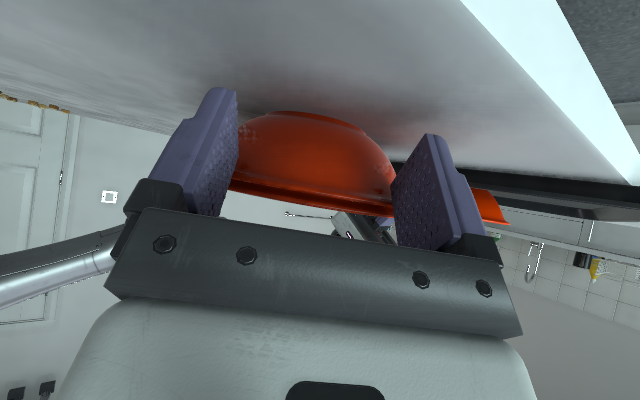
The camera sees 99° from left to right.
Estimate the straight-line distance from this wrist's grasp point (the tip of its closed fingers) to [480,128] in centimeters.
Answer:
7.6

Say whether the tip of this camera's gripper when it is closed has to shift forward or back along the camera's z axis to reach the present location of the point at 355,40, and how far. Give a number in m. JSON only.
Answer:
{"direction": "back", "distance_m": 0.054}

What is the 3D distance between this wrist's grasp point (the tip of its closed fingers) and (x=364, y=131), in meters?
0.066

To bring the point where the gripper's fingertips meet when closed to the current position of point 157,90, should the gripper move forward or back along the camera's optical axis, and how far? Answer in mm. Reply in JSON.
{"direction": "forward", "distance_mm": 47}

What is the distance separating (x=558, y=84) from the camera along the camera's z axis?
8.9cm

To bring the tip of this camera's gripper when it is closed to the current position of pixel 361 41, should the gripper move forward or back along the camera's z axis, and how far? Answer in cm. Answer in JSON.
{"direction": "back", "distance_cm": 5.4}

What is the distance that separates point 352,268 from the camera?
0.217 feet

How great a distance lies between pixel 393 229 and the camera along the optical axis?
9.735ft

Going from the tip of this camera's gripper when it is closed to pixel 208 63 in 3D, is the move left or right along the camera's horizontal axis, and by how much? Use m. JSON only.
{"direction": "left", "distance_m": 0.048}

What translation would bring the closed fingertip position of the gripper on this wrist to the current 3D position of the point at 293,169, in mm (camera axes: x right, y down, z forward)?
(-15, 11, 3)

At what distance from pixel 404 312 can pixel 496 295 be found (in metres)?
0.028

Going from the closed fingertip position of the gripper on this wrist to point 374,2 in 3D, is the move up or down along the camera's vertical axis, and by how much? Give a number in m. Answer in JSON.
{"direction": "up", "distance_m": 0.016}

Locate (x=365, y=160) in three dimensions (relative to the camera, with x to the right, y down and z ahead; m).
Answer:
(0.025, -0.021, 0.148)

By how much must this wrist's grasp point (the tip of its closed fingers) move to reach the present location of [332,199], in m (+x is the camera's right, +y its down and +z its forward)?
(0.004, 0.026, 0.003)

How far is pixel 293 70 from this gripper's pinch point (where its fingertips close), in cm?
3.7

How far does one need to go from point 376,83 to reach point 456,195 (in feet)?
0.165

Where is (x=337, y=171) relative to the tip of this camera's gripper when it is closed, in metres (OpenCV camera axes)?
(0.006, 0.012, 0.007)

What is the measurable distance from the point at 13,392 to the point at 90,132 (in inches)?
65.61

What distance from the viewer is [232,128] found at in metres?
0.113

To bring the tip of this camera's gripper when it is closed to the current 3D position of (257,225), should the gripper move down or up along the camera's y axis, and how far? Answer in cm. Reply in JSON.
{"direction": "down", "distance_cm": 3.2}
